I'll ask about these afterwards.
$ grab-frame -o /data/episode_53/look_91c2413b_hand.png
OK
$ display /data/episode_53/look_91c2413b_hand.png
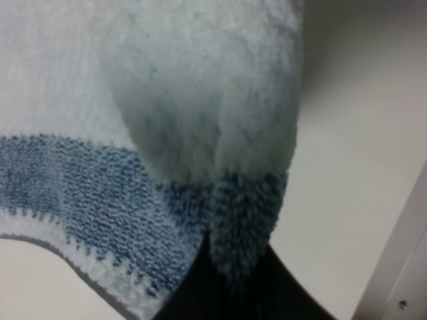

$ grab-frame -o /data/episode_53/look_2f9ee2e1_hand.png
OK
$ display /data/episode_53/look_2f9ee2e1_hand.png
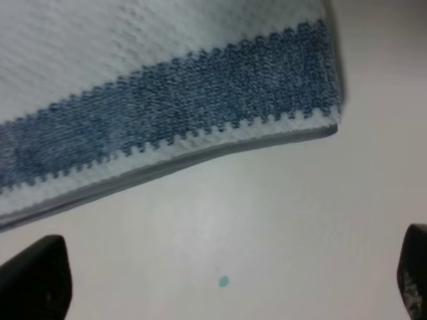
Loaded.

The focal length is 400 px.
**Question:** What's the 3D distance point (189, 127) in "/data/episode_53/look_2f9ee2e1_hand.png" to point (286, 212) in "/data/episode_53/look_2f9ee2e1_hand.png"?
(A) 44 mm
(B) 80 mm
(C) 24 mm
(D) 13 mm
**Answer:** B

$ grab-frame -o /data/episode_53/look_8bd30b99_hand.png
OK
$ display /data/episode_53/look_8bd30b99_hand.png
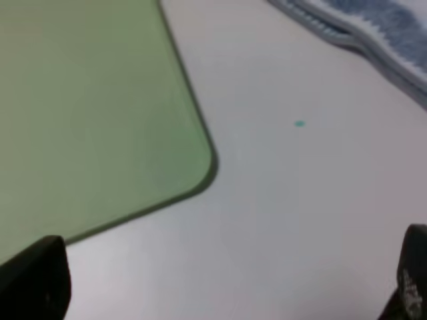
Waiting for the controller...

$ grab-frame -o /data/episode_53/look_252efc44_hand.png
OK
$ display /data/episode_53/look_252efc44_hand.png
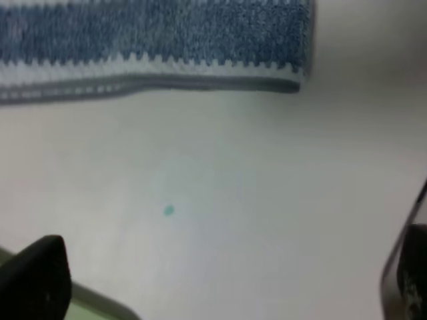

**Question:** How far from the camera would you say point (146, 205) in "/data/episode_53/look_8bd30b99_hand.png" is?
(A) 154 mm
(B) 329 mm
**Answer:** B

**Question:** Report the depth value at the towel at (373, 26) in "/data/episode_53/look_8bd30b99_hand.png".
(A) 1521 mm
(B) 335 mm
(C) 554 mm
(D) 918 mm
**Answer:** B

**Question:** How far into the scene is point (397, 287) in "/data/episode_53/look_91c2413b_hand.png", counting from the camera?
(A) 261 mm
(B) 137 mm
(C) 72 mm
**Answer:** A

